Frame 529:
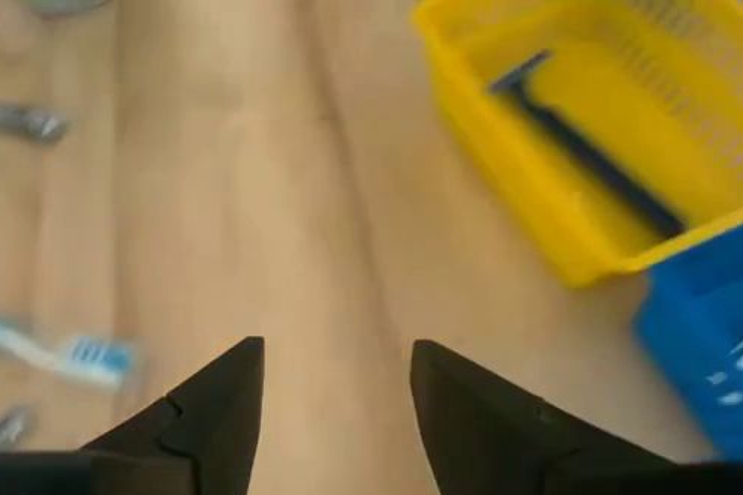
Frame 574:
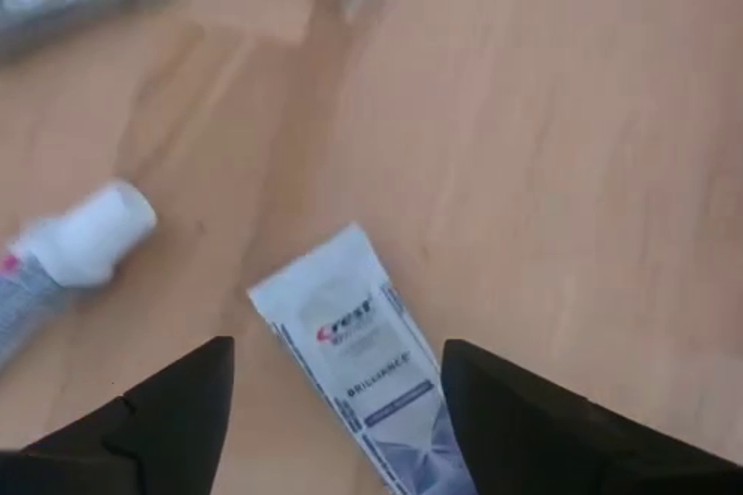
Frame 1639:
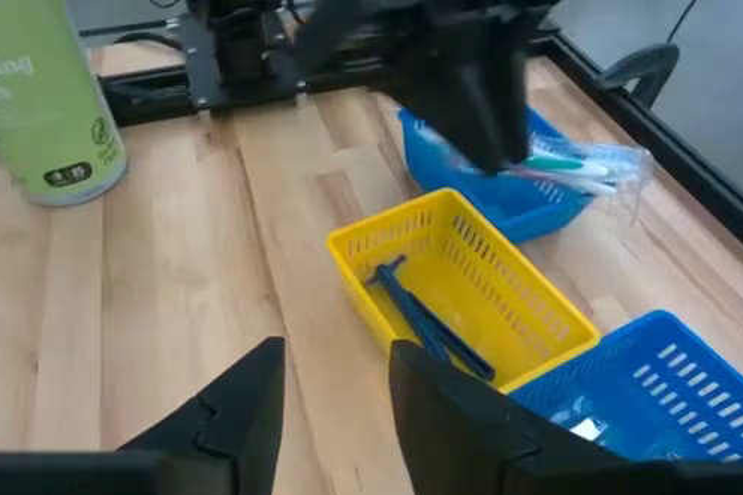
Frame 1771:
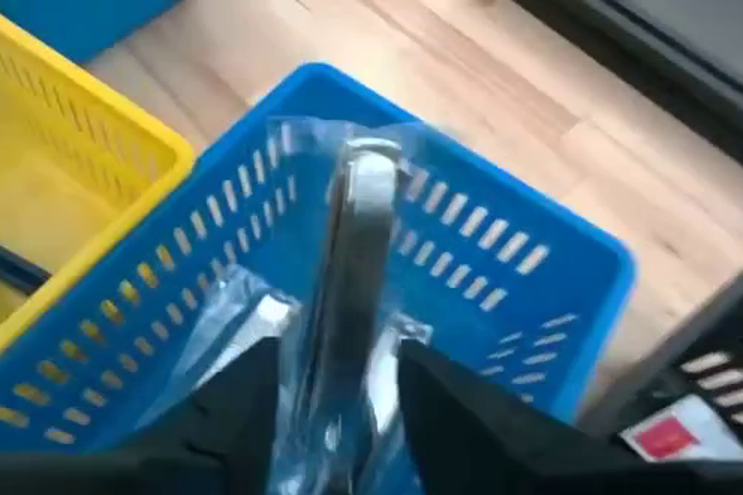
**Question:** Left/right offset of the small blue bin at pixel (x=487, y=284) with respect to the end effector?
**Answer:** Probably 5.2 centimeters right.

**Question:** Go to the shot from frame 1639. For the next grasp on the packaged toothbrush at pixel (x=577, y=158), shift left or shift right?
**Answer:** Looks like right.

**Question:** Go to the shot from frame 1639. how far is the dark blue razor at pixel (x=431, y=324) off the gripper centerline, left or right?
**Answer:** Just about 8.3 centimeters right.

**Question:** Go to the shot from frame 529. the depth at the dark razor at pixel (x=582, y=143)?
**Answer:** The depth is 23.3 centimeters.

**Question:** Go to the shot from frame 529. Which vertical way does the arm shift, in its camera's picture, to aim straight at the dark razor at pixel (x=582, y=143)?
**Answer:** Go up.

